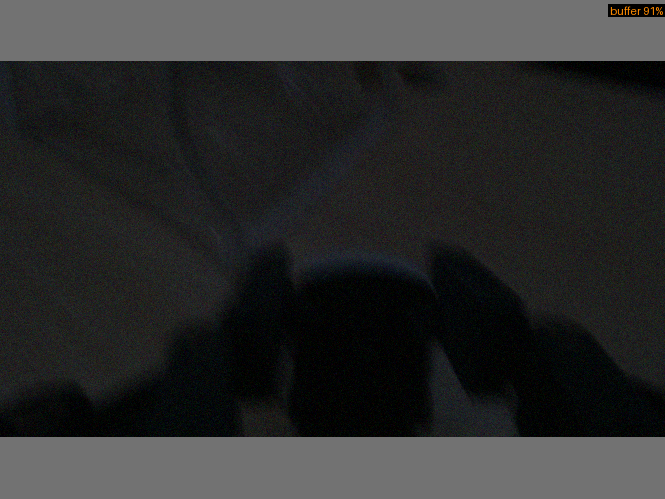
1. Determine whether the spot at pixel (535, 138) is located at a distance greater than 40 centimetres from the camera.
no
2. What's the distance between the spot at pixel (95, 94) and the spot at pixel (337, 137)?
~23.7 centimetres
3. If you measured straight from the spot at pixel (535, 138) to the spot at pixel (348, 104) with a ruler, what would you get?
~15.7 centimetres
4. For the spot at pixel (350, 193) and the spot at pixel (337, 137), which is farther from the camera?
the spot at pixel (337, 137)
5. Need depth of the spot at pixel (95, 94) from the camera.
~31.5 centimetres
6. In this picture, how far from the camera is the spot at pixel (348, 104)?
~30.4 centimetres
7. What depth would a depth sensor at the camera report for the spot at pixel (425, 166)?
~24.7 centimetres
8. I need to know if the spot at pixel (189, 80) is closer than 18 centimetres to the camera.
no
